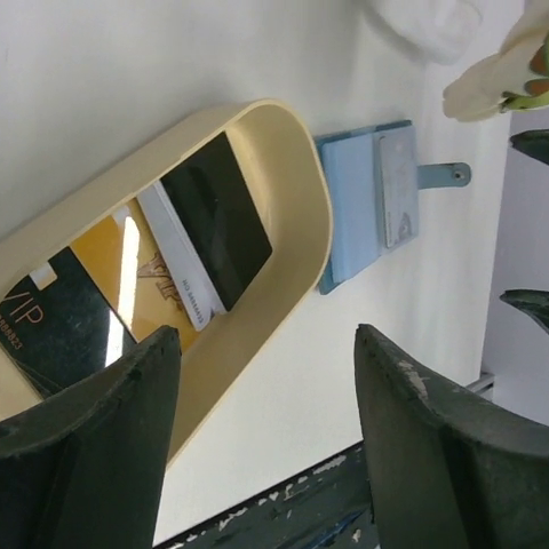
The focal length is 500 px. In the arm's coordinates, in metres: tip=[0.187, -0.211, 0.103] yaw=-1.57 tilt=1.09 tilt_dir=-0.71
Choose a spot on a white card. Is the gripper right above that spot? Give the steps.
White card: pixel (173, 257)
Going straight down, the gripper lands at: (101, 302)
Offset right in the picture: about 0.035 m
Offset up in the picture: about 0.016 m
Picture right, in the arm's axes = (cos(yaw), sin(yaw)) = (cos(-1.57), sin(-1.57)) = (0.001, -1.000)
Picture up, in the arm's axes = (-sin(yaw), cos(yaw)) = (1.000, 0.001)
Move = offset right * picture right + offset up * picture up = 0.035 * (0.001, -1.000) + 0.016 * (1.000, 0.001) = (0.016, -0.035) m
Target = tip + move = (0.187, -0.211) + (0.016, -0.035) = (0.203, -0.246) m
Distance to move = sqrt(0.016^2 + (-0.035)^2) = 0.038 m
Lined up (within 0.02 m)? 0.038 >= 0.02, so no
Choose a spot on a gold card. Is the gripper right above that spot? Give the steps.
Gold card: pixel (124, 280)
Going straight down, the gripper lands at: (101, 302)
Offset right in the picture: about 0.012 m
Offset up in the picture: about 0.008 m
Picture right, in the arm's axes = (cos(yaw), sin(yaw)) = (cos(-1.57), sin(-1.57)) = (0.001, -1.000)
Picture up, in the arm's axes = (-sin(yaw), cos(yaw)) = (1.000, 0.001)
Move = offset right * picture right + offset up * picture up = 0.012 * (0.001, -1.000) + 0.008 * (1.000, 0.001) = (0.008, -0.012) m
Target = tip + move = (0.187, -0.211) + (0.008, -0.012) = (0.195, -0.223) m
Distance to move = sqrt(0.008^2 + (-0.012)^2) = 0.014 m
Lined up (within 0.02 m)? 0.014 < 0.02, so yes
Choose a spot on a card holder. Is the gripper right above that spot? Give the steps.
Card holder: pixel (357, 206)
Going straight down, the gripper lands at: (101, 302)
Offset right in the picture: about 0.204 m
Offset up in the picture: about 0.038 m
Picture right, in the arm's axes = (cos(yaw), sin(yaw)) = (cos(-1.57), sin(-1.57)) = (0.001, -1.000)
Picture up, in the arm's axes = (-sin(yaw), cos(yaw)) = (1.000, 0.001)
Move = offset right * picture right + offset up * picture up = 0.204 * (0.001, -1.000) + 0.038 * (1.000, 0.001) = (0.038, -0.204) m
Target = tip + move = (0.187, -0.211) + (0.038, -0.204) = (0.225, -0.415) m
Distance to move = sqrt(0.038^2 + (-0.204)^2) = 0.208 m
Lined up (within 0.02 m)? 0.208 >= 0.02, so no
